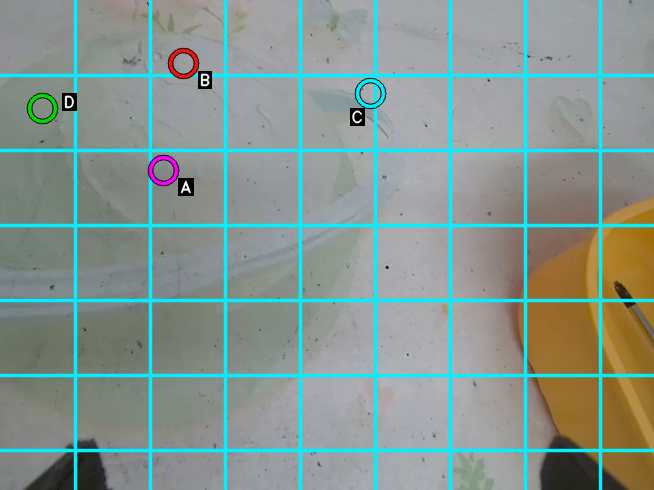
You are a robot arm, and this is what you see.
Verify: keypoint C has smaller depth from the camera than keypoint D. no
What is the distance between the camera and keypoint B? 9.8 inches
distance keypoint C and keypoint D 7.2 inches
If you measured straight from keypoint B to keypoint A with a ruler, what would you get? 2.5 inches
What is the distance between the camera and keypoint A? 9.0 inches
